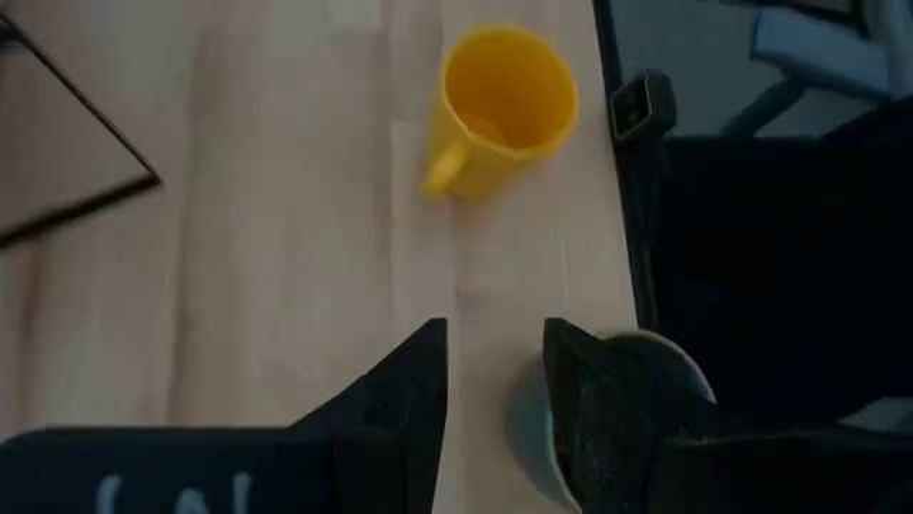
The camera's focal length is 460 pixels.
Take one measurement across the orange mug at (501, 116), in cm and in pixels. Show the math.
Actual size ≈ 8.4 cm
Opposite edges: (435, 107), (572, 126)
Apparent size = √((572 − 435)² + (126 − 107)²) = 138 px
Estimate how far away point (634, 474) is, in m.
0.07
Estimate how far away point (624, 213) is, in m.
0.39
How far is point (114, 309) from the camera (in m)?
0.28
